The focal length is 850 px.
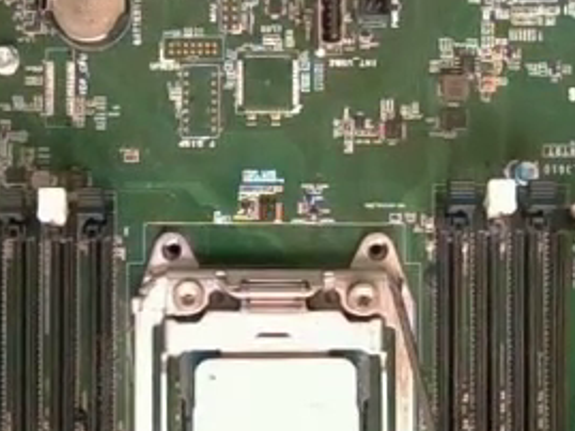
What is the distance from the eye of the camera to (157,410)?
0.230 meters

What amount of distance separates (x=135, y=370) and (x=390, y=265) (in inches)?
2.92

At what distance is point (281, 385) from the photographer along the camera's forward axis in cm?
22.5

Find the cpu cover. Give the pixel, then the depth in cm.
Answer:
(261, 284), 22.6 cm

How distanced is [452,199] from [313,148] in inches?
1.60

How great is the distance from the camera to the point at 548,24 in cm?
23.4

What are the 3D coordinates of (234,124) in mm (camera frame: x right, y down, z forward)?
(-15, -25, 231)

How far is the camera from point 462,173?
0.766 feet

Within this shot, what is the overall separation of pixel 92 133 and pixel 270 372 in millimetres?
80

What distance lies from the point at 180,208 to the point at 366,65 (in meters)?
0.064

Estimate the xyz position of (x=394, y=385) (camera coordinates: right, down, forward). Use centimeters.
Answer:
(2.9, 4.6, 23.3)

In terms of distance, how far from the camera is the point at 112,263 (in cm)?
22.8

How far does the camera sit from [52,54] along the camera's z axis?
0.749ft

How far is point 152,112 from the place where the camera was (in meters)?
0.230

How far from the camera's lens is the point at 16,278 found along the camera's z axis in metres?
0.227

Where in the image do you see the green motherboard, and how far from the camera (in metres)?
[272, 75], 0.231 metres
